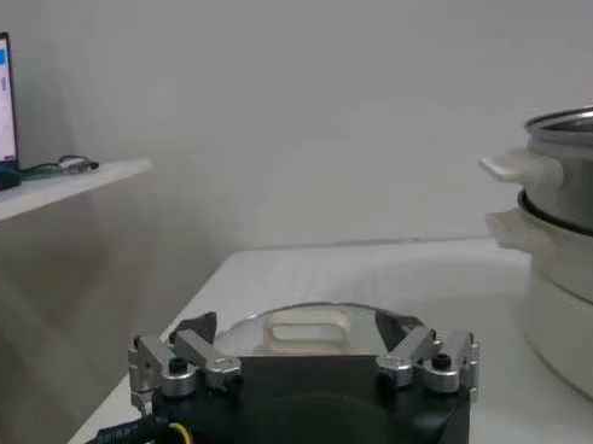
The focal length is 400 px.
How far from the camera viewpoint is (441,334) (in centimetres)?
45.3

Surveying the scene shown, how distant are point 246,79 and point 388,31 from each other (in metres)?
0.25

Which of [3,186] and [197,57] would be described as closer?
[3,186]

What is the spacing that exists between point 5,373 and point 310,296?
95.1 cm

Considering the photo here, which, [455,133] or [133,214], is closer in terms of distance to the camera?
[455,133]

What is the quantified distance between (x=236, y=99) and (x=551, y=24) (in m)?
0.50

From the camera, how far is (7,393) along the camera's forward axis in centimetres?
102.3

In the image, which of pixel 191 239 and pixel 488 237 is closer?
pixel 488 237

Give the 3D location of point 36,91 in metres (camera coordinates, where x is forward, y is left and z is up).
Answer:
(0.771, 0.524, 0.264)

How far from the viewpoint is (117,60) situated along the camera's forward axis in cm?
72.7

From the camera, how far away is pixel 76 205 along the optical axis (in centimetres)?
82.7

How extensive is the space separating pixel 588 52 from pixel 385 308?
1.606 ft

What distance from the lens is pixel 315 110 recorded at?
0.70 metres

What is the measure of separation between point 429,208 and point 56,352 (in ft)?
3.07

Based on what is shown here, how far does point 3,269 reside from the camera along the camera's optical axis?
907 mm

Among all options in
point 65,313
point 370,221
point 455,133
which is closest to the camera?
point 455,133

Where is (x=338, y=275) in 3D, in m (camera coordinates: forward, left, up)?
(0.626, -0.065, -0.084)

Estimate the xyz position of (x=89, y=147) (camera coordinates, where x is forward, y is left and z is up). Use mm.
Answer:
(785, 421, 151)

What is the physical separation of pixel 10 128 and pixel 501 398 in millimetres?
829

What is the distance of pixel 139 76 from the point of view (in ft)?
2.39

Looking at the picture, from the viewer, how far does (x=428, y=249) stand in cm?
68.6

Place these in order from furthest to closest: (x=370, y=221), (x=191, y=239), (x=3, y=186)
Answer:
(x=191, y=239) → (x=370, y=221) → (x=3, y=186)

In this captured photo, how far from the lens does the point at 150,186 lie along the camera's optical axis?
0.79 m
